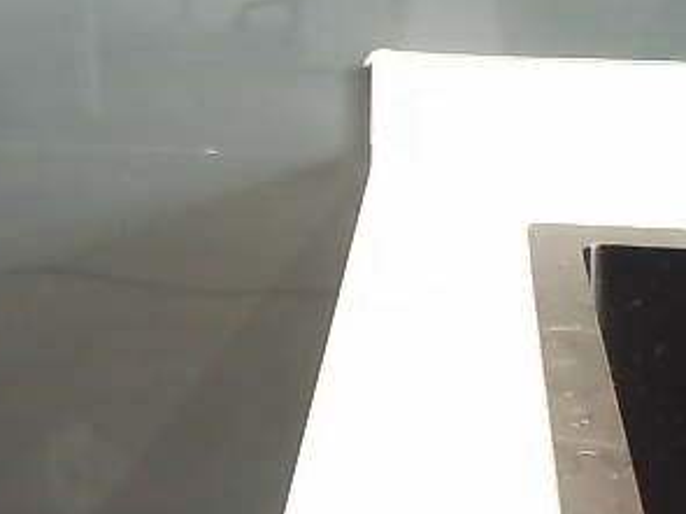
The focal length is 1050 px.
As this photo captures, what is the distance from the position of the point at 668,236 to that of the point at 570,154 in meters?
0.127

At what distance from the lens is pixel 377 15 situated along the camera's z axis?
2.043 ft

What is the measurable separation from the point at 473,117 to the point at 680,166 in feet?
0.409

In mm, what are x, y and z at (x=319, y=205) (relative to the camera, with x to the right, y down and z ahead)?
(-15, -33, 676)

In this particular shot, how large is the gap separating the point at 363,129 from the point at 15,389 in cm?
31.6

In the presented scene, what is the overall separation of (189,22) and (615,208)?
0.277m

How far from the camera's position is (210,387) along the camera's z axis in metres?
0.743

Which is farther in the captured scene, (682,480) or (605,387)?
(682,480)

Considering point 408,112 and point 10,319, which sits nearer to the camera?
point 408,112

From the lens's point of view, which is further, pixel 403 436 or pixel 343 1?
pixel 343 1

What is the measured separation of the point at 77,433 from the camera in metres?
0.772

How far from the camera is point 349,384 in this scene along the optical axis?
39.4cm

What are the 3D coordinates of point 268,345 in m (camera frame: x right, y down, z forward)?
(-0.050, 0.059, 0.723)

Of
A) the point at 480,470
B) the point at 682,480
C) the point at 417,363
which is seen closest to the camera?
the point at 480,470

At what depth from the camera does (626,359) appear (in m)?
0.522

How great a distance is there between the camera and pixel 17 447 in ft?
2.569

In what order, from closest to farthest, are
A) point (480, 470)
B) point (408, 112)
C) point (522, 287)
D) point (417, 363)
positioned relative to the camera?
point (480, 470), point (417, 363), point (522, 287), point (408, 112)

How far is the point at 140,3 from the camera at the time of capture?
0.635 meters

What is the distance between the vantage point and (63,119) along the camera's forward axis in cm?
67.2

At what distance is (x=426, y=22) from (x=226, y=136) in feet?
0.477

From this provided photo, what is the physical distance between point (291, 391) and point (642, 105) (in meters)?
0.307

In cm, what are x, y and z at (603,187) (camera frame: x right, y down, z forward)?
(14.6, -3.9, 58.4)

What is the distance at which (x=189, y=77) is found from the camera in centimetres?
65.1
